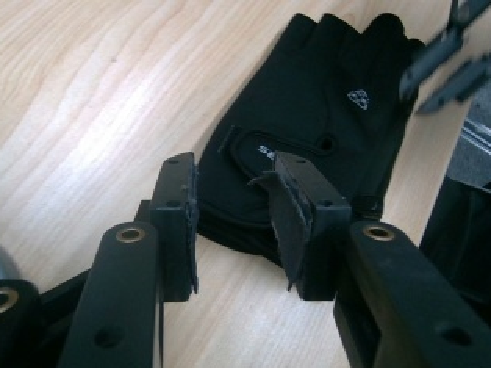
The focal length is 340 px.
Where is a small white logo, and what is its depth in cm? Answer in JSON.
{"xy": [357, 96], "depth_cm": 22.6}
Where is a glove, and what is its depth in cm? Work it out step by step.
Position in the image: (318, 110)
Edges: (230, 107), (395, 157)
Size in pixels = √((395 - 230)² + (157 - 107)²) = 172 px
Physical size ≈ 11.3 cm
Distance from the camera = focal length × physical size / size in pixels = 340 × 11.3 / 172 = 22.3 cm
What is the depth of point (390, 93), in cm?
23.2
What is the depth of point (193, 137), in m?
0.219
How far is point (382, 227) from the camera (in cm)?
7.7
